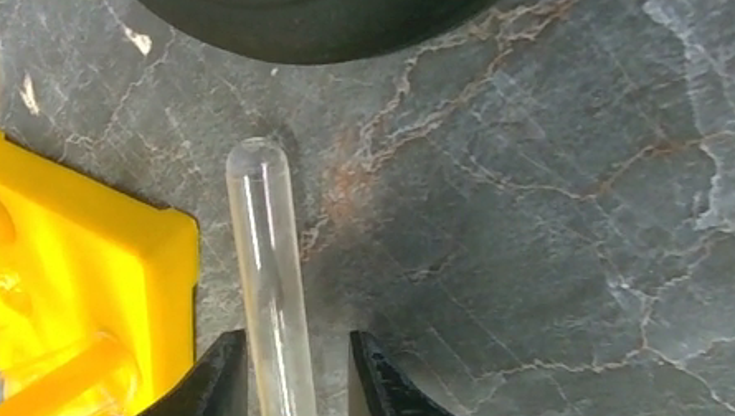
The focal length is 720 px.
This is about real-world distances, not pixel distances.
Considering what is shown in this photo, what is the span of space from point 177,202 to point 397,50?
0.073 meters

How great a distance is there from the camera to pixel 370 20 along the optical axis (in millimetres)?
105

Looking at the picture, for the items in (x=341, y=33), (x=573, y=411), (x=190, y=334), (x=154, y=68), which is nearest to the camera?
(x=341, y=33)

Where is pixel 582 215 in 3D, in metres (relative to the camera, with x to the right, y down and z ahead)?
(0.033, 0.001, 0.115)

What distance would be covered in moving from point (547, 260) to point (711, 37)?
0.041 m

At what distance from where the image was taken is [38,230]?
0.173 metres

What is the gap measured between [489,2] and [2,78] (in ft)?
0.446

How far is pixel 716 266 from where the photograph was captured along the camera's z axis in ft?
0.354

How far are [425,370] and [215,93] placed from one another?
7.1cm

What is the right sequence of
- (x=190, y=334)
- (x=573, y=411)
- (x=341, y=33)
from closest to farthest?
(x=341, y=33) < (x=573, y=411) < (x=190, y=334)

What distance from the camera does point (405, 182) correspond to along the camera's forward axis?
130 mm

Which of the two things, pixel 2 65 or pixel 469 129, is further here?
pixel 2 65

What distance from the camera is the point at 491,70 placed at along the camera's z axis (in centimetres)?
11.4

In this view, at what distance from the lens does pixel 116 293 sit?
6.53 inches

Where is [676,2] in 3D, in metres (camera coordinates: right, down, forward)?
(0.040, -0.027, 0.098)

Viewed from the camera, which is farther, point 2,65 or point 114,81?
point 2,65

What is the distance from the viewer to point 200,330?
0.178 meters

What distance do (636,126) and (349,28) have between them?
0.044 meters

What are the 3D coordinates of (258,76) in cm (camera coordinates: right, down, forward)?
(-2.1, -2.5, 13.8)

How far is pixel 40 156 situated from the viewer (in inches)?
7.32

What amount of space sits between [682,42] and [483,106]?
0.030m

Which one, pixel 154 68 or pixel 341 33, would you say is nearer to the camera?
pixel 341 33

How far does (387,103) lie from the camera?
0.413ft
